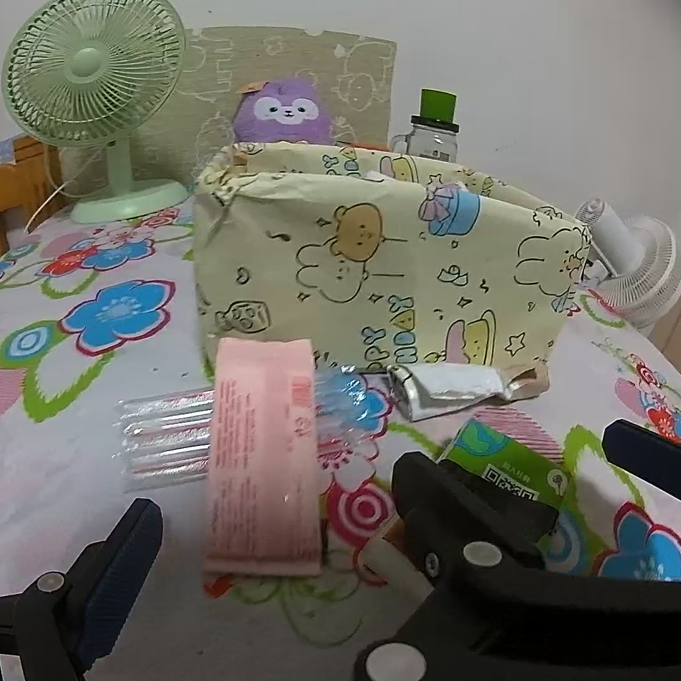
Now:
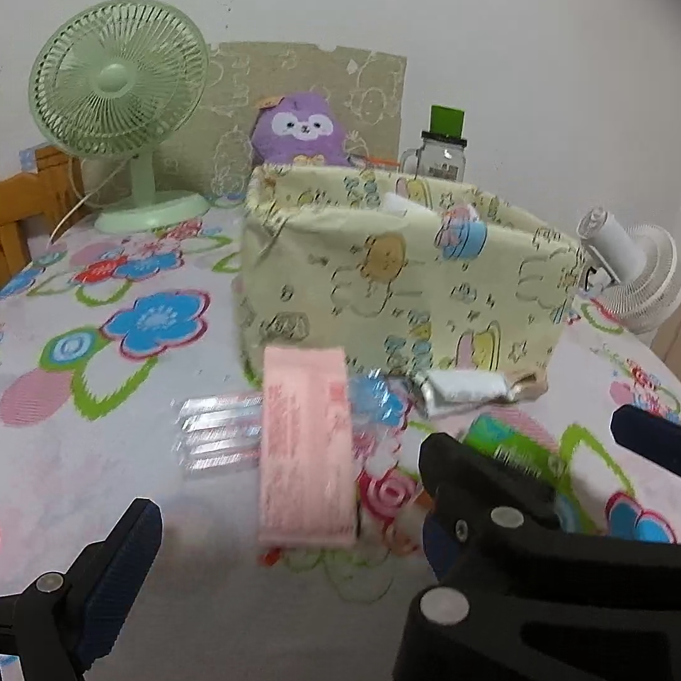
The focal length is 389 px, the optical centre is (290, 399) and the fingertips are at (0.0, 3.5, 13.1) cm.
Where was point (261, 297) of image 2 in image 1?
[213, 280]
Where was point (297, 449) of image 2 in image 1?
[251, 459]
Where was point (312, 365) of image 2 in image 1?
[273, 359]
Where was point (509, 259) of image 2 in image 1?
[506, 237]
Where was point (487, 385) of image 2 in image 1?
[481, 382]
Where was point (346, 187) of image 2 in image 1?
[325, 165]
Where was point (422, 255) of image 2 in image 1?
[403, 230]
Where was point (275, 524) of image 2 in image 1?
[223, 547]
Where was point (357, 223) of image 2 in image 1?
[324, 191]
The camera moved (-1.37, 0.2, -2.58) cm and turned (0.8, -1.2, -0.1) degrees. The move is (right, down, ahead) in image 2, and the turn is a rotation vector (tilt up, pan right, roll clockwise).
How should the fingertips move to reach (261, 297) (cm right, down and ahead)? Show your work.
Same point in image 1: (213, 280)
Lens distortion: small
With the camera's turn undone = (213, 280) rotated by (-0.8, 1.2, 0.1) degrees = (222, 286)
Shift in x = 222 - 261 = -39 px
Pixels from centre = 222 - 290 = -68 px
Depth = (focal length × move right - pixels from centre × move ahead) / shift = (389 × (-1.37) - (-68) × (-2.58)) / (-39) = (-532.93 - 175.44) / (-39) = -708.37 / (-39) = 18.2 cm
Right of the camera = (x - centre x) × depth / focal length = (261 - 290) × 18.2 / 389 = -1.4 cm
Down from the camera = (y - centre y) × depth / focal length = (297 - 399) × 18.2 / 389 = -4.8 cm
Offset = (right, down, depth) - fingertips = (-1.4, -4.8, 18.2) - (0.0, 3.5, 13.1) = (-1.4, -8.3, 5.1) cm
Between the fingers? no
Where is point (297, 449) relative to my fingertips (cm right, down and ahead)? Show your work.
Same point in image 1: (251, 459)
Lens distortion: small
With the camera's turn undone = (251, 459) rotated by (-0.8, 1.2, 0.1) degrees = (259, 464)
Shift in x = 259 - 297 = -38 px
Pixels from centre = 259 - 290 = -31 px
Depth = (focal length × move right - pixels from centre × move ahead) / shift = (389 × (-1.37) - (-31) × (-2.58)) / (-38) = (-532.93 - 79.98) / (-38) = -612.91 / (-38) = 16.1 cm
Right of the camera = (x - centre x) × depth / focal length = (297 - 290) × 16.1 / 389 = 0.3 cm
Down from the camera = (y - centre y) × depth / focal length = (449 - 399) × 16.1 / 389 = 2.1 cm
Offset = (right, down, depth) - fingertips = (0.3, 2.1, 16.1) - (0.0, 3.5, 13.1) = (0.3, -1.4, 3.0) cm
Between the fingers? no
